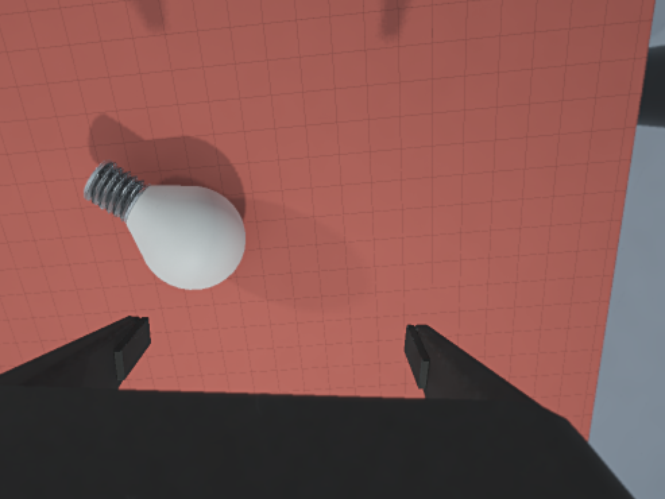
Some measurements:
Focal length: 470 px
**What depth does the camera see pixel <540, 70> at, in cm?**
26.5 centimeters

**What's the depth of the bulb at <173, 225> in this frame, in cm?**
23.1 centimeters

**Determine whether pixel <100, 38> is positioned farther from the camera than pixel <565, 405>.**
nope

